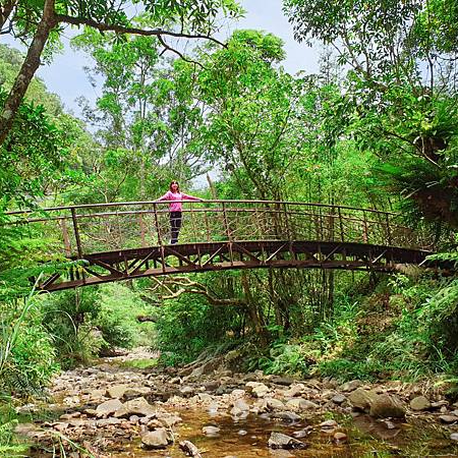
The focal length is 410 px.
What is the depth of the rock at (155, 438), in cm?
466.0
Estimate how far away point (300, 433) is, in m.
4.86
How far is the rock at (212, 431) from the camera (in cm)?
531.6
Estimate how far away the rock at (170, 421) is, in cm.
595.7
